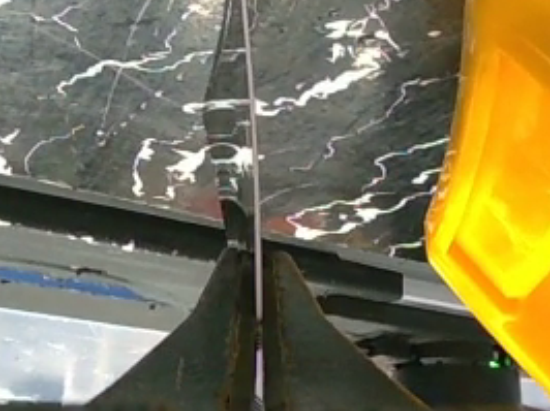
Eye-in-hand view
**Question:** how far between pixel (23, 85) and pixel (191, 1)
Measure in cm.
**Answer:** 5.7 centimetres

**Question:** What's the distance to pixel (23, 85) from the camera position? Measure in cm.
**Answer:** 18.9 centimetres

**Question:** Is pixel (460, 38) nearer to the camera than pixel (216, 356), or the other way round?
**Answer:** pixel (216, 356)

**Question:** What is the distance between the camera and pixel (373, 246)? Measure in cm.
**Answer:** 29.4 centimetres

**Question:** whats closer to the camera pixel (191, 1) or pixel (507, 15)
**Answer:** pixel (507, 15)

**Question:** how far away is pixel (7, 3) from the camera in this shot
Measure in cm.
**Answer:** 15.7 centimetres

